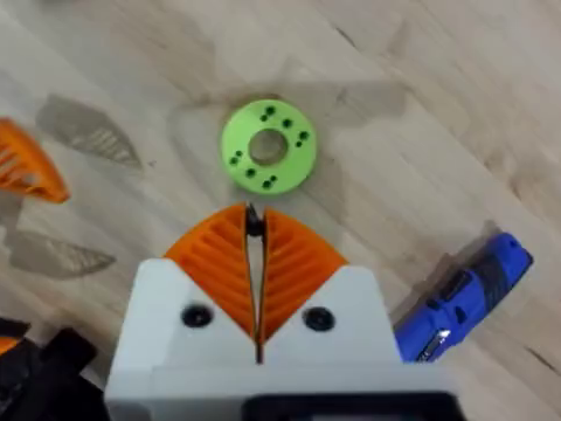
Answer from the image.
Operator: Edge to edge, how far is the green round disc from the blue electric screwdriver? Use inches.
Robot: 6.9
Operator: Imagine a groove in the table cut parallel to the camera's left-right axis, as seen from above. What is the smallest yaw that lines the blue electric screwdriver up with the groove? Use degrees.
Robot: 45
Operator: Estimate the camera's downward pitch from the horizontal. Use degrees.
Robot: 74
